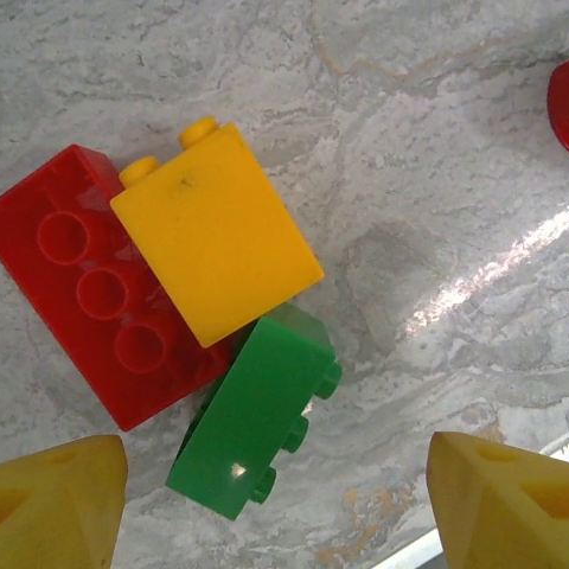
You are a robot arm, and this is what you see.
<question>If this photo were rotated 90 degrees clockwise, would the red brick at pixel (78,298) be above or below the green brick at pixel (256,433)?</question>
<answer>above</answer>
<question>To check whether a tray fits between them, you run a ruler from the green brick at pixel (256,433) toward the red brick at pixel (78,298). Which way in the picture does it point, left or right?</question>
<answer>left</answer>
<question>If the image were displayed upside down on a monitor, which of the green brick at pixel (256,433) or the red brick at pixel (78,298) would a viewer see further down the screen?</question>
<answer>the red brick</answer>
